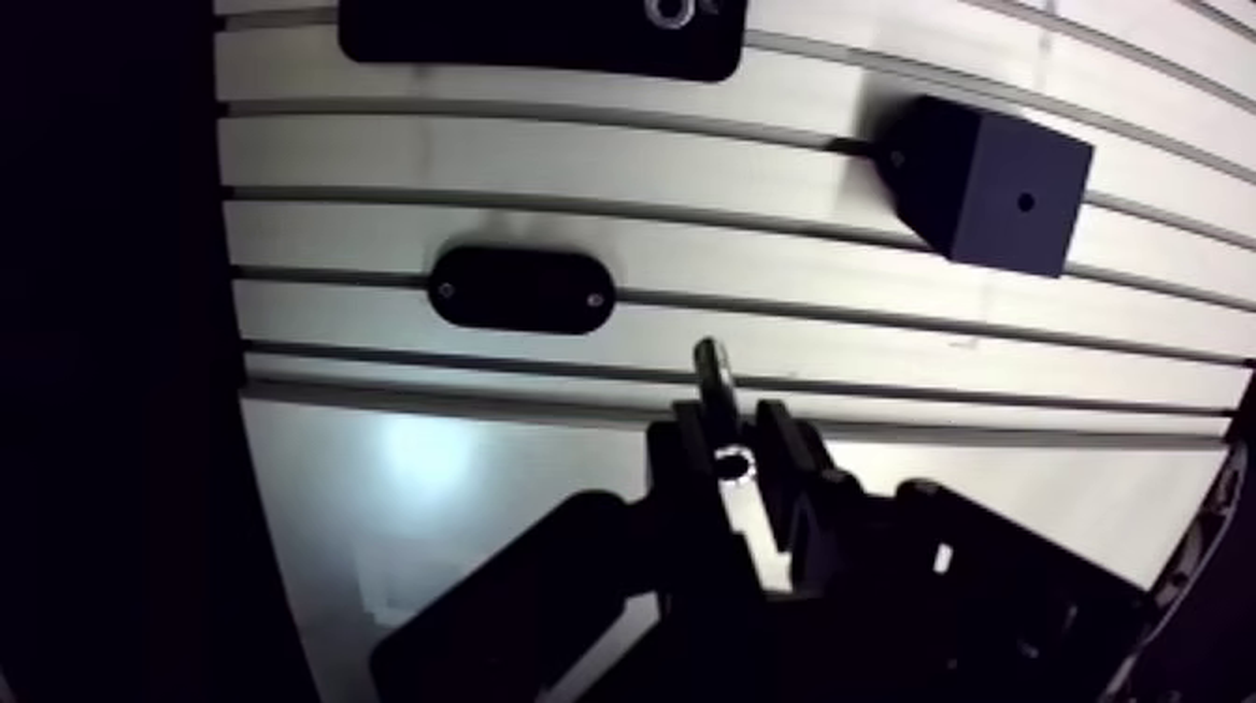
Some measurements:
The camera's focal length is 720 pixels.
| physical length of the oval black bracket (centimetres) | 10.5 |
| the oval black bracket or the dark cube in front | dark cube |
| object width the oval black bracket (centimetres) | 4.5 |
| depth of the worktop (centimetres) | 37.2 |
